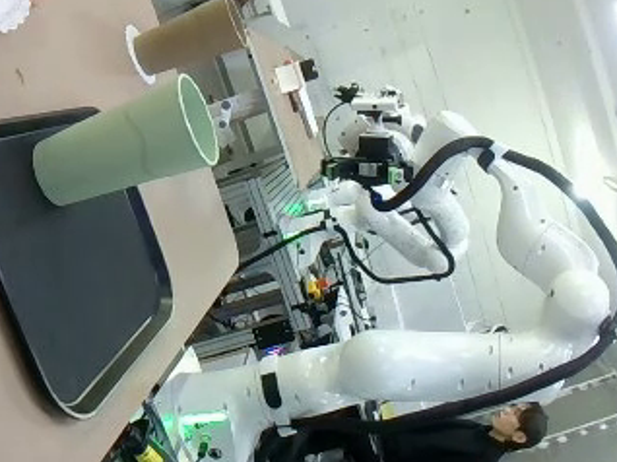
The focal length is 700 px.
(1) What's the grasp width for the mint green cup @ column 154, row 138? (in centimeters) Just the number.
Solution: 7.1
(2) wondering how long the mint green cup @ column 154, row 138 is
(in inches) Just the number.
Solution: 6.7
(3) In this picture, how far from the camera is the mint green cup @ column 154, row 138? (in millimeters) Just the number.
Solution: 587
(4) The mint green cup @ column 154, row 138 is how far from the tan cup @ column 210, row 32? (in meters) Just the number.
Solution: 0.447
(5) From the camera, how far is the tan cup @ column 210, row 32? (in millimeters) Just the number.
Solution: 968
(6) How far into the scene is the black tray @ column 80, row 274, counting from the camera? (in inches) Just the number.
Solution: 26.3
